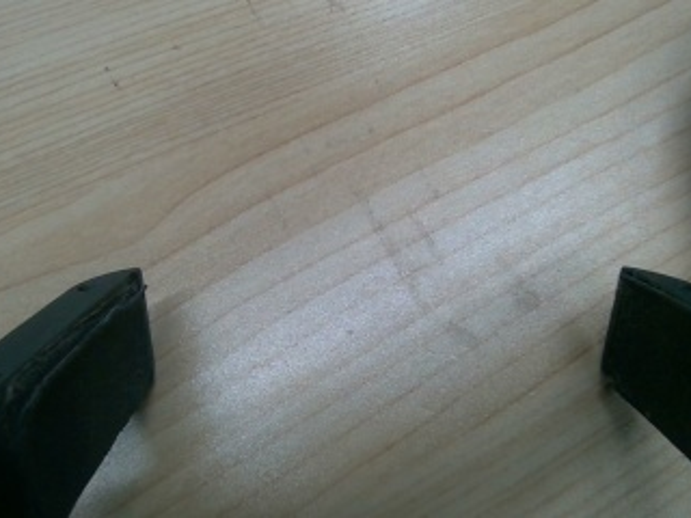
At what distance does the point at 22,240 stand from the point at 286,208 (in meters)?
0.063

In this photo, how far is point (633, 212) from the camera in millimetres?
115

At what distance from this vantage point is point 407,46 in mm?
130

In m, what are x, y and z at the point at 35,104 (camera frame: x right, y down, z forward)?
(-0.082, -0.041, 0.119)

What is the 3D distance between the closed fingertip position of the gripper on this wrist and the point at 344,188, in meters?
0.025

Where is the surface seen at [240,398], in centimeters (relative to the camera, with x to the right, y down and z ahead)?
(-2.2, 2.9, 9.7)

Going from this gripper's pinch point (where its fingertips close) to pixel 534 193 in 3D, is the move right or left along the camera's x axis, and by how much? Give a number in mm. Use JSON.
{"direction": "right", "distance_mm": 41}

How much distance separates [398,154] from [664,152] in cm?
6.7

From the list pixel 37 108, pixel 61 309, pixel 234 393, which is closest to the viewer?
pixel 61 309

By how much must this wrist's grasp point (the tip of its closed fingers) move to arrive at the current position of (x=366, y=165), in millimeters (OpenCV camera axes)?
(0, -31, 3)

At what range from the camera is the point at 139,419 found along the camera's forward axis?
95 mm

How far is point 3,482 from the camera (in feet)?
0.177

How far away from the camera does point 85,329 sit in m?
0.068

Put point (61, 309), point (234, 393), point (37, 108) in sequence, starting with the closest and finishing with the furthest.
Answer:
point (61, 309)
point (234, 393)
point (37, 108)

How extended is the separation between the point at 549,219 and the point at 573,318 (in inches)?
0.95

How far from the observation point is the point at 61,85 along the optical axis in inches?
4.79

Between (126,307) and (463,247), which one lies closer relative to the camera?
(126,307)

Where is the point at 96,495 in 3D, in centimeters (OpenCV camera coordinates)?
(-5.0, 4.7, 9.0)

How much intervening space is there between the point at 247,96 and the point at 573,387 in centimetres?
10.5

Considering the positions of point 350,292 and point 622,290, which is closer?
point 622,290

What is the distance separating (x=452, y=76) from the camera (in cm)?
12.7

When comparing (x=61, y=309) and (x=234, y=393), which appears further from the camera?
(x=234, y=393)

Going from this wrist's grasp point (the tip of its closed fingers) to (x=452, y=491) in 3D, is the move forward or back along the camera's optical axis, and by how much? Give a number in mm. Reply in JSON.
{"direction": "back", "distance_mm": 21}

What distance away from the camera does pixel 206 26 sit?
0.427ft

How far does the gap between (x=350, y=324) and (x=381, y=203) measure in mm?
30

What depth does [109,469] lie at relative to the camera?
92 mm
